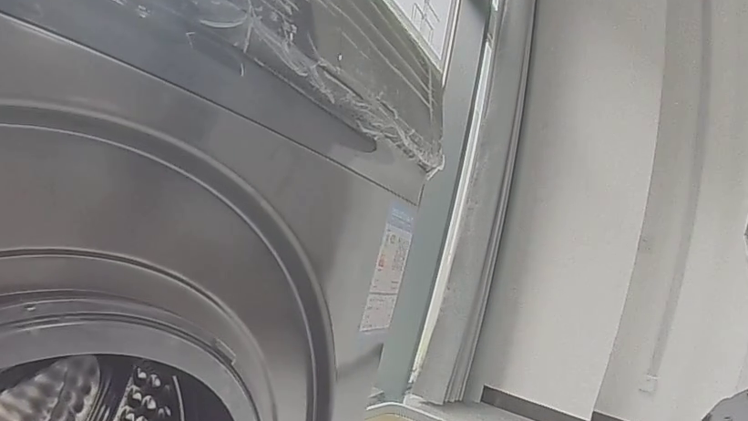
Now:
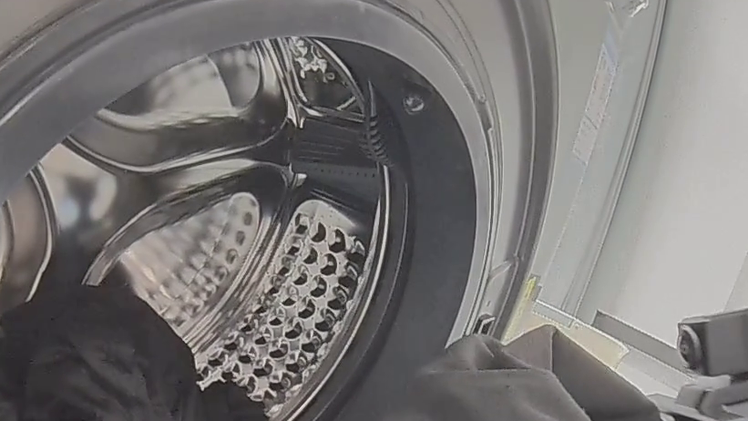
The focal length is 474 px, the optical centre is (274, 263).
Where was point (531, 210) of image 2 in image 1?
[318, 393]
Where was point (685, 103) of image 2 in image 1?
[548, 183]
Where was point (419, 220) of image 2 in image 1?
[201, 420]
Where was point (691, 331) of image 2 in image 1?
moved
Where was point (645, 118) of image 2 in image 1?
[511, 201]
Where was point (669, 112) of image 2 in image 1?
[533, 193]
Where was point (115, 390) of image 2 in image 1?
out of view
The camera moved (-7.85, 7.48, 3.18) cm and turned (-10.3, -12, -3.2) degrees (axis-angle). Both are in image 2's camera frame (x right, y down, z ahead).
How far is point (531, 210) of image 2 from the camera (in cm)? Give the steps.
In image 1: (318, 393)
Lens distortion: too large to triangulate
Depth ≈ 30.3 cm
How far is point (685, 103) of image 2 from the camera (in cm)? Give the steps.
In image 1: (548, 183)
Lens distortion: too large to triangulate
Depth ≈ 164.0 cm
